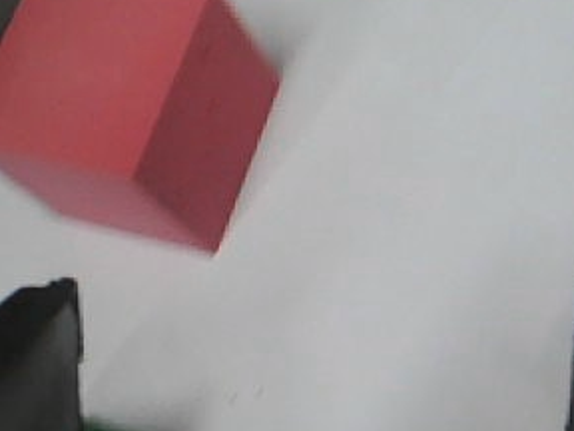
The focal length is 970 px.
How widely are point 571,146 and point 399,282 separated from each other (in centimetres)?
6.3

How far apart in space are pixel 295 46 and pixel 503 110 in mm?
75

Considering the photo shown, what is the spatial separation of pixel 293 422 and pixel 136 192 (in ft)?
0.26

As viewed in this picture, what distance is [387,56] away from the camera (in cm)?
31.0

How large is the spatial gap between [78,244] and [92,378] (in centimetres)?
4.4

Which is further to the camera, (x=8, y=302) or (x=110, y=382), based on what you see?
(x=110, y=382)

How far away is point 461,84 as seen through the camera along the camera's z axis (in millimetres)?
298

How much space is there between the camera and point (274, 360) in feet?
0.94

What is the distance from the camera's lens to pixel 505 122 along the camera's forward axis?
0.948ft

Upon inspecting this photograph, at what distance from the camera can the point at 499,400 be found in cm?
26.4

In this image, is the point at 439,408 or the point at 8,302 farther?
the point at 439,408

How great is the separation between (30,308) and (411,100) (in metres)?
0.21

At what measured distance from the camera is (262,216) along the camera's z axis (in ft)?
1.00

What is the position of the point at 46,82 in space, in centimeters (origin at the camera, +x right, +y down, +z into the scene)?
(-6.7, -3.7, 27.4)

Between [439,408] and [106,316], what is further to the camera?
[106,316]

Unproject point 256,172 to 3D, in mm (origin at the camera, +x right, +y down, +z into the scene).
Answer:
(-10, -14, 312)

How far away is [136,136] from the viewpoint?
0.26m

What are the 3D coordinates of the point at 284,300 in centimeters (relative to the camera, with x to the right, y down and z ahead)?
(-0.1, 2.5, 29.4)

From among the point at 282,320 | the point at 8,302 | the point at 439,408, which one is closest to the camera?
the point at 8,302

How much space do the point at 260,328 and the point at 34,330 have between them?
7.41 inches

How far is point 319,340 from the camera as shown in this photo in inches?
11.24

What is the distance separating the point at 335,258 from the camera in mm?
293

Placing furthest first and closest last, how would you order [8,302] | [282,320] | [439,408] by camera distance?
1. [282,320]
2. [439,408]
3. [8,302]
